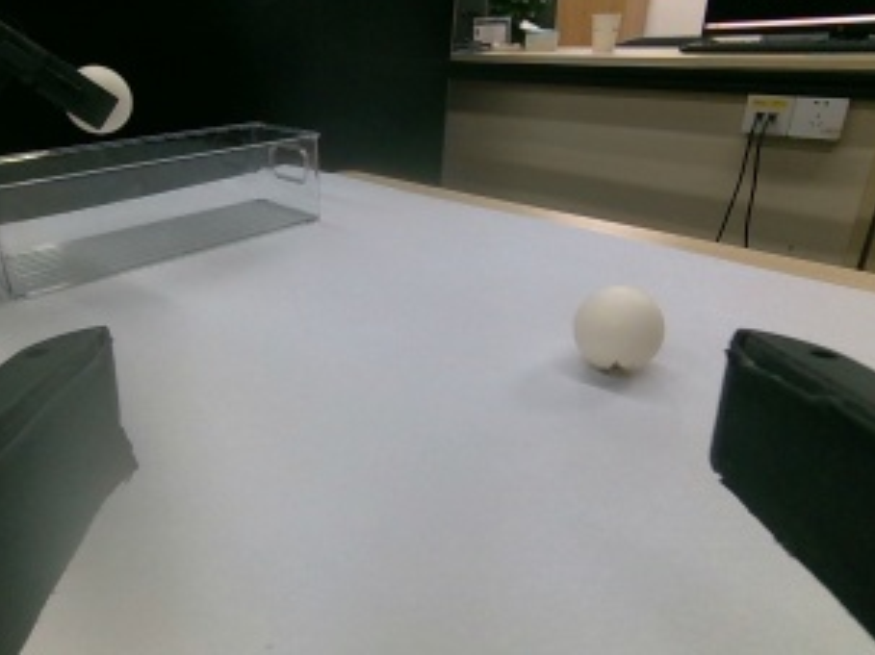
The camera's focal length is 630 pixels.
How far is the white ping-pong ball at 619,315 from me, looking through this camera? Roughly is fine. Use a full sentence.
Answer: In this image, the depth of the white ping-pong ball at 619,315 is roughly 27 centimeters.
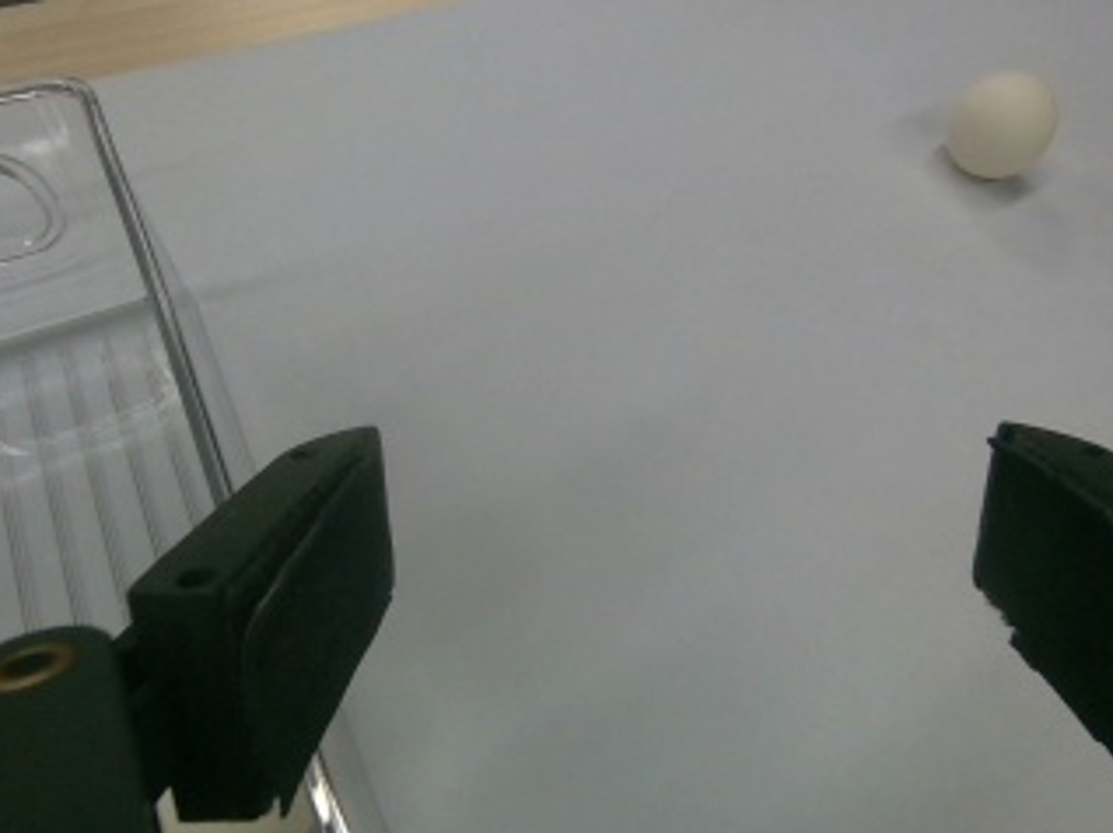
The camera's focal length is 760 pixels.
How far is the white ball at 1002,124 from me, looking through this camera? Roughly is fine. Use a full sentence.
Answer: In this image, the depth of the white ball at 1002,124 is roughly 28 centimeters.
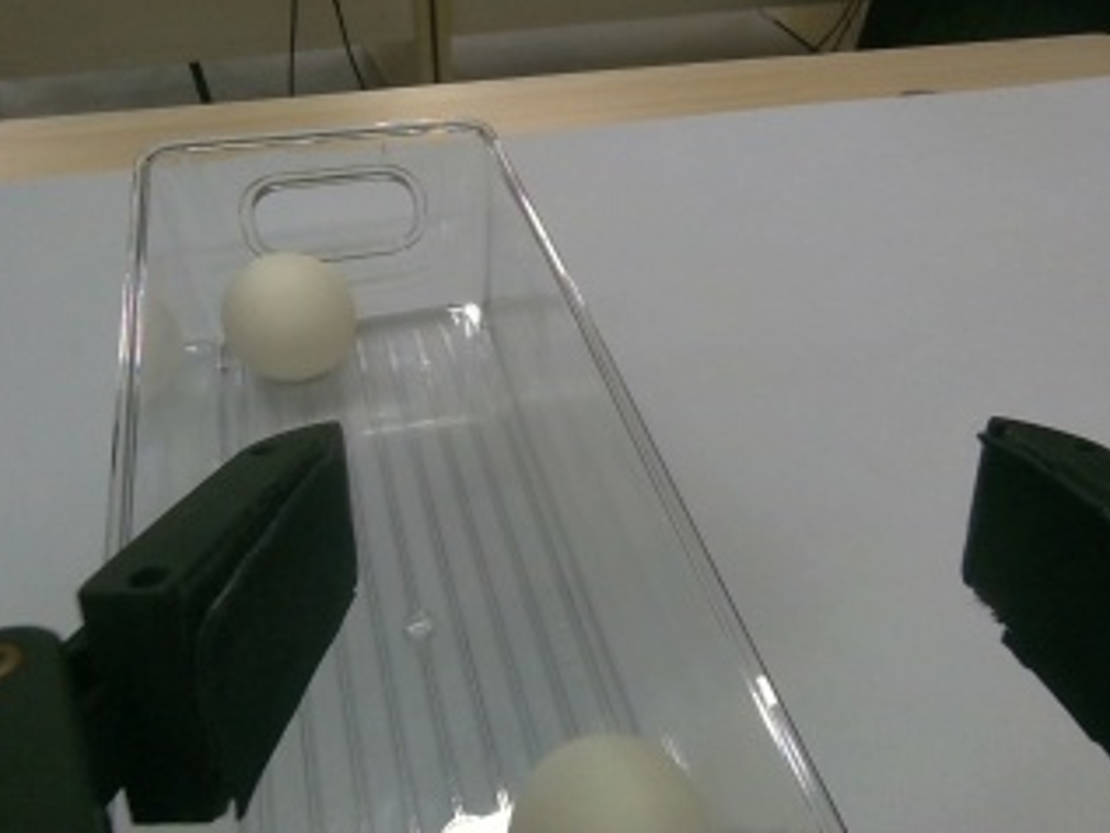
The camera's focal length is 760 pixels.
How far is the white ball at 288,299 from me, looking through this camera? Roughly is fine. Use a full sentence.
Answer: In this image, the depth of the white ball at 288,299 is roughly 24 centimeters.
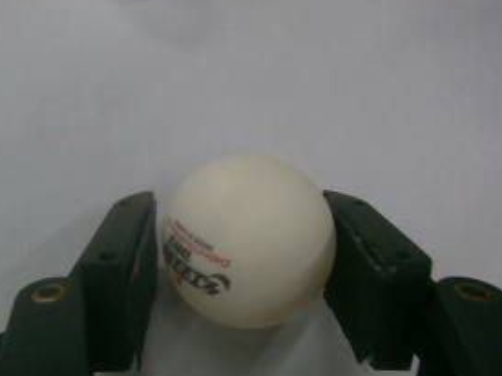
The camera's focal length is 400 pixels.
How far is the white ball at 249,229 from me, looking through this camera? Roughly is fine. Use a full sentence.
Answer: In this image, the depth of the white ball at 249,229 is roughly 7 centimeters.
